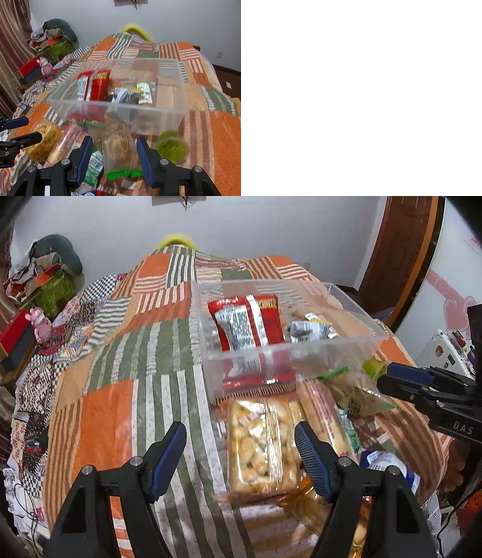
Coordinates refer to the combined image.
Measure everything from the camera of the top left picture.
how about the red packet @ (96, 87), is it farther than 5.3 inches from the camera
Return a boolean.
True
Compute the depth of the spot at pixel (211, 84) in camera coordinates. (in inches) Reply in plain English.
It's roughly 14.4 inches from the lens.
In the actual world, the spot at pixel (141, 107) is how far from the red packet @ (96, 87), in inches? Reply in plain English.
I get 4.7 inches.
